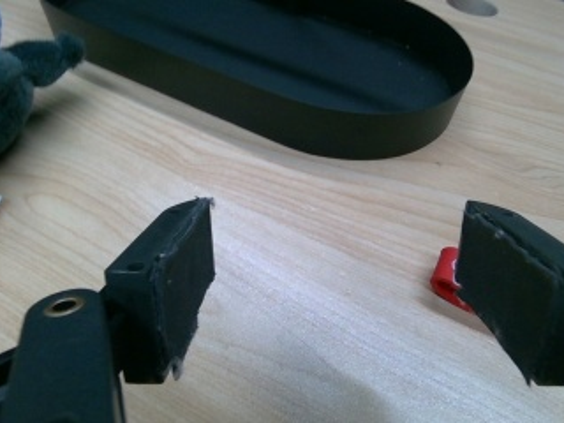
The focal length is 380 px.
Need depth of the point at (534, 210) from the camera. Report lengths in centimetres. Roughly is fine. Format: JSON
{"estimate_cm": 18}
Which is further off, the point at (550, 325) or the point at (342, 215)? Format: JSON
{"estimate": "point at (342, 215)"}
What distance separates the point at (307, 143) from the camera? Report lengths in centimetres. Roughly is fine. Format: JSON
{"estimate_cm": 20}
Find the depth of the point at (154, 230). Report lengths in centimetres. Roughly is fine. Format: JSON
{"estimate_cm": 8}
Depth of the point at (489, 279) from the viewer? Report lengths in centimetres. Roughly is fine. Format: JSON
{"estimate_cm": 8}
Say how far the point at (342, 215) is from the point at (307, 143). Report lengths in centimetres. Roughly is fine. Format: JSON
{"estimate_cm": 5}
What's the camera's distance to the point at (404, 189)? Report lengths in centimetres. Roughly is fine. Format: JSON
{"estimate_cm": 19}
